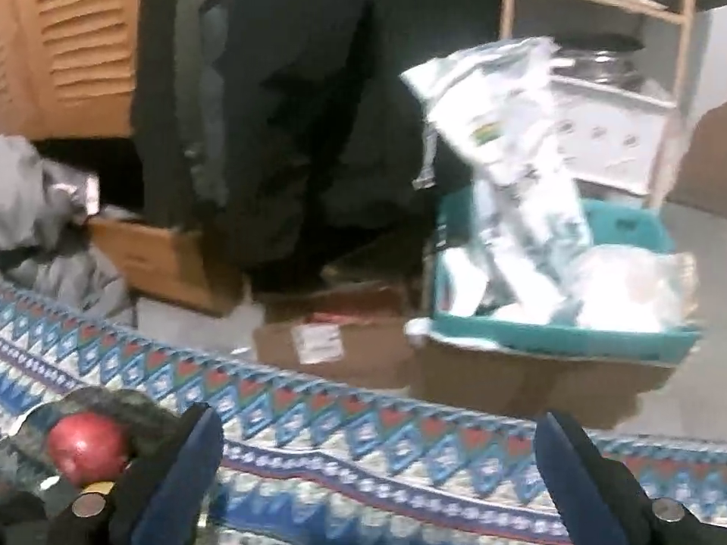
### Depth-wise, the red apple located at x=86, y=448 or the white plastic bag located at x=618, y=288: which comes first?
The red apple

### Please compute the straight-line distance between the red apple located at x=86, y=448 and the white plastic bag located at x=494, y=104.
54.8 centimetres

